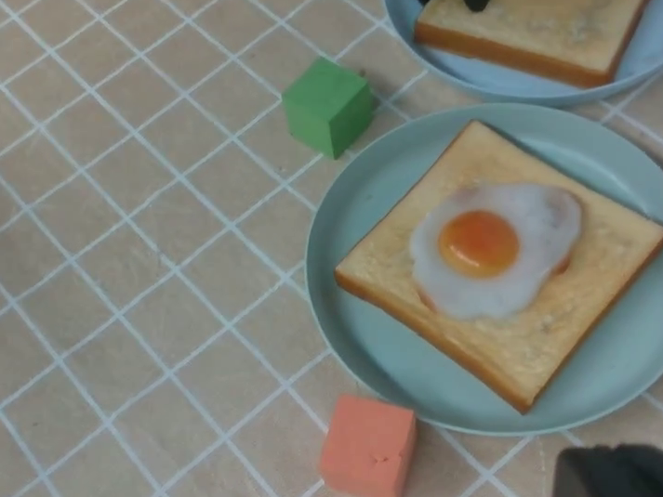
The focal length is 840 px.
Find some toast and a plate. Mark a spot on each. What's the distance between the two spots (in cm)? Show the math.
Toast: at (512, 351), depth ≈ 39.1 cm
Plate: at (628, 351), depth ≈ 39.5 cm
Difference across the image ≈ 5.5 cm
Depth difference = 39.5 − 39.1 = 0.4 cm
Distance = √(difference across the image² + depth difference²) = √(5.5² + 0.4²) = 5.5 cm
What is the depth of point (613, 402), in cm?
37.3
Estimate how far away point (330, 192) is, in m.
0.45
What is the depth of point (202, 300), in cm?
45.2
